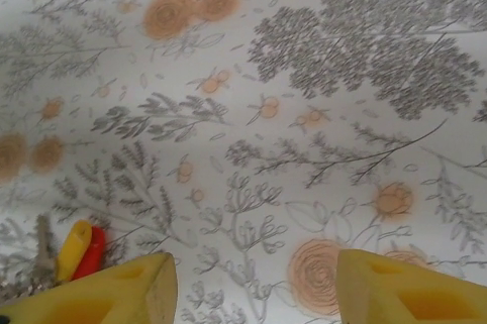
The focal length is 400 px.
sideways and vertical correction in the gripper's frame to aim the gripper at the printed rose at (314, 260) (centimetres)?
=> 3.4 cm right / 9.2 cm down
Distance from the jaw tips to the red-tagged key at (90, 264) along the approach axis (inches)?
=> ~4.7 in
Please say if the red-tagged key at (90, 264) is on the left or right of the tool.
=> left
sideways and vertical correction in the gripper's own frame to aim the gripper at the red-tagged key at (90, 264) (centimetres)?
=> 10.3 cm left / 11.9 cm down
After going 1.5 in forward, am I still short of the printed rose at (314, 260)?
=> yes
